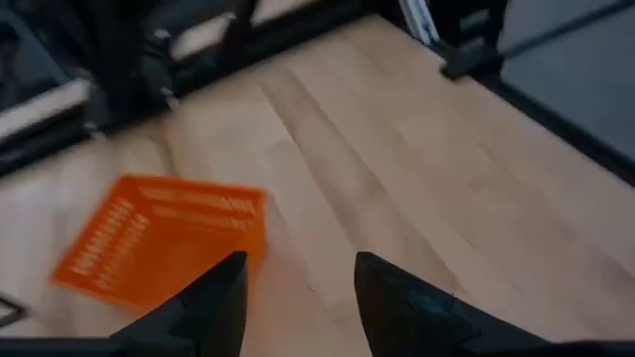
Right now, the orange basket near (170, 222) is 0.28 meters from the gripper tips.
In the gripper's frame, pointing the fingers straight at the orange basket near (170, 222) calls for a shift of 0.11 meters to the left and 0.08 meters down.
